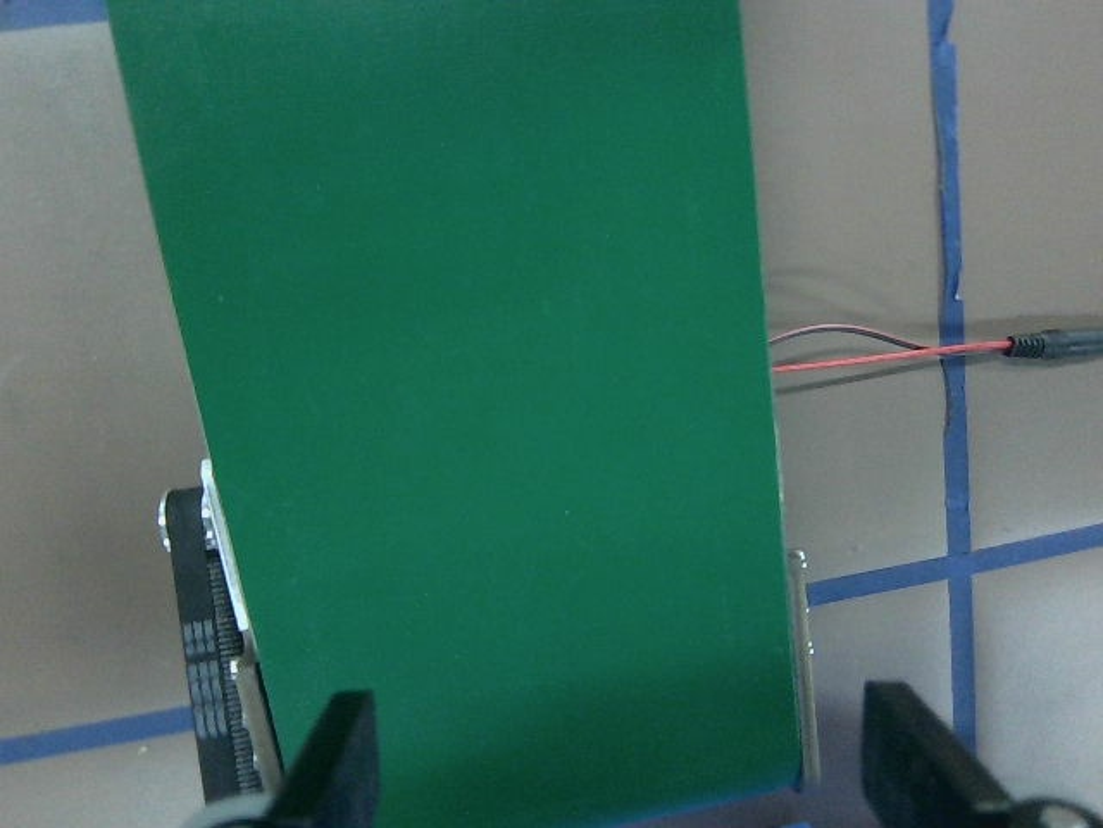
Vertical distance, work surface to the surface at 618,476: 2.9 inches.
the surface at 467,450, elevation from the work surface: 2.9 inches.
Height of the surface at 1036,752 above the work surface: 0.0 inches.
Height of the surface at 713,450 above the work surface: 2.9 inches.
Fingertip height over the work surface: 5.3 inches.
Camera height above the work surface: 11.0 inches.
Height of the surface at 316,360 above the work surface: 2.9 inches.
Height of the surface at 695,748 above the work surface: 2.8 inches.
